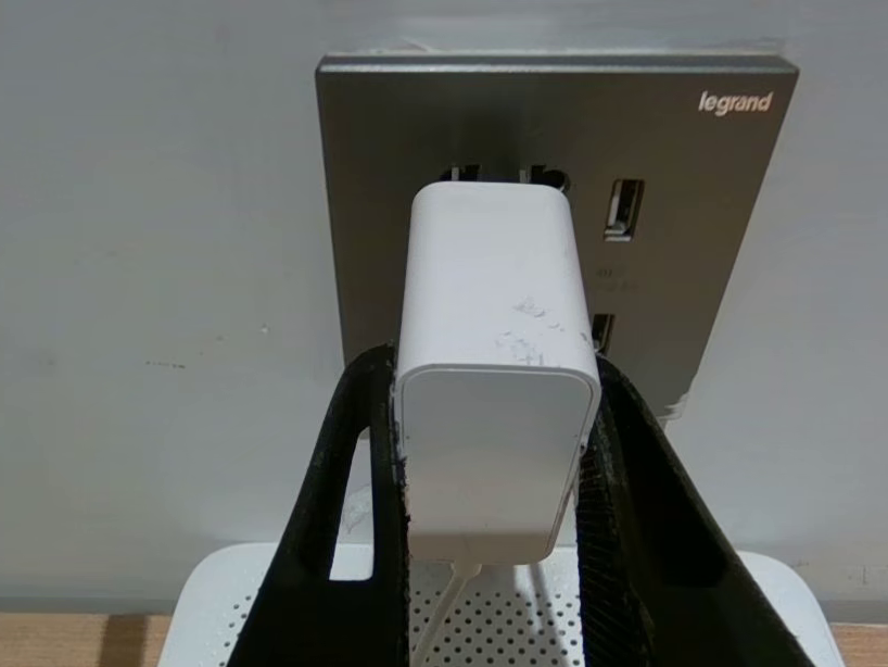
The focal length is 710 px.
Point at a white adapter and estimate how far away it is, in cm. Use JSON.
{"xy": [486, 468], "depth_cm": 11.7}
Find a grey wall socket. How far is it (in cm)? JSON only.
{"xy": [703, 239], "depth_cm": 14.4}
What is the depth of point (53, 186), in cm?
14.9
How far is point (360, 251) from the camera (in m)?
0.147
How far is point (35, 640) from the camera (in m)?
0.249
